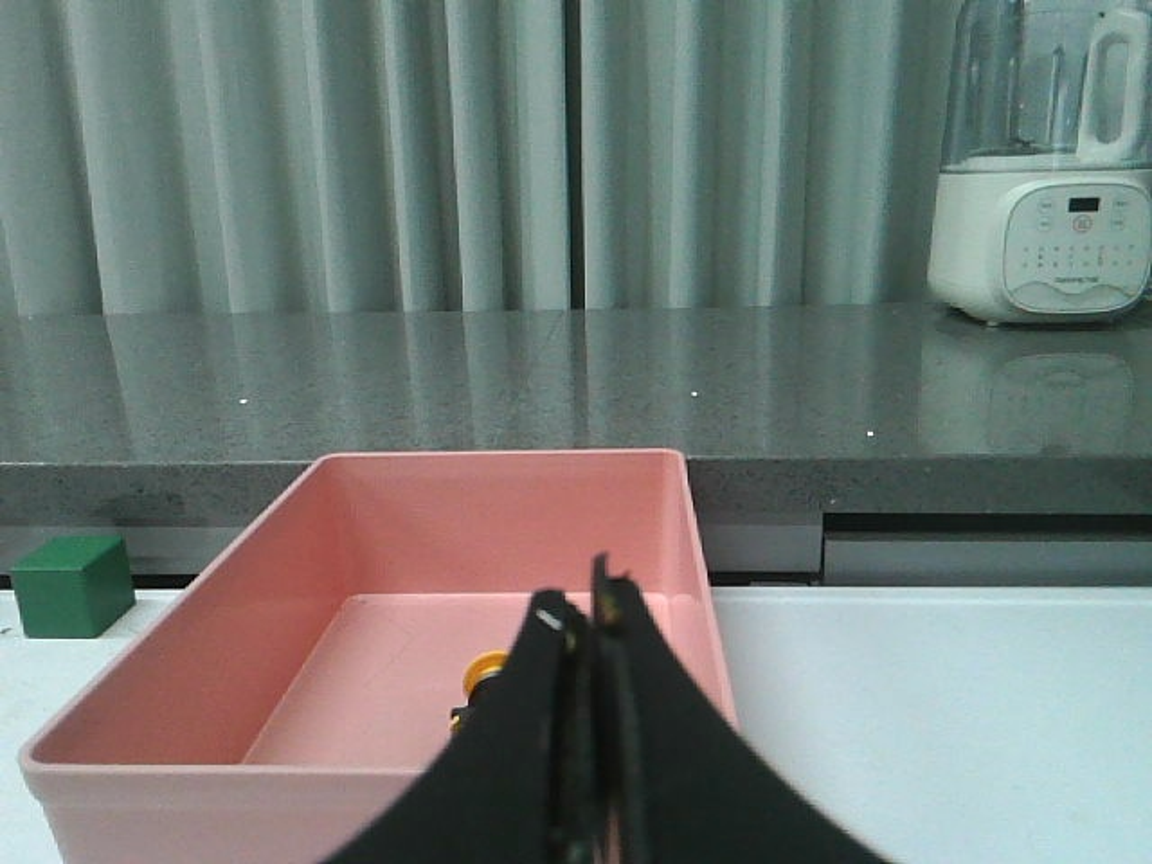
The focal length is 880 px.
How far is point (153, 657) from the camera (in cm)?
37.5
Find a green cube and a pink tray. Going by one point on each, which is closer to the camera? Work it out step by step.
Green cube: at (74, 584), depth ~ 55.9 cm
Pink tray: at (281, 702), depth ~ 48.9 cm
Depths: 48.9 < 55.9
Closer: pink tray
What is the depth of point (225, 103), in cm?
115.2
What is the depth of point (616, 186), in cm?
116.4
